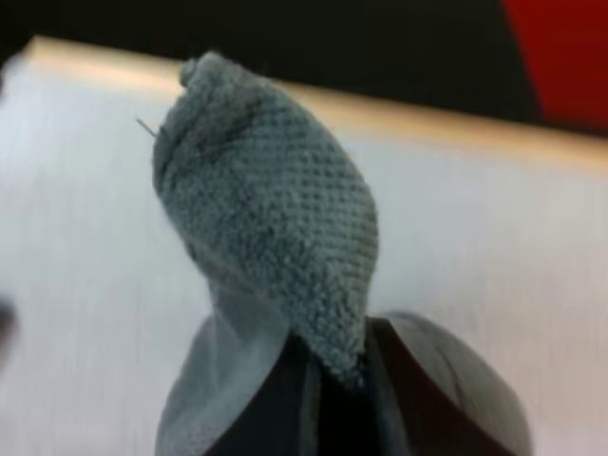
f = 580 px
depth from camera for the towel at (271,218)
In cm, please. ~11.6cm
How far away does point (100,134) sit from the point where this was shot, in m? ~0.668m
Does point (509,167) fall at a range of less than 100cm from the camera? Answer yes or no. Yes
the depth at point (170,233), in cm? ~58.3cm
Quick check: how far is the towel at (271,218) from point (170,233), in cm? ~48.5cm
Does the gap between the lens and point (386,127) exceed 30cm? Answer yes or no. Yes
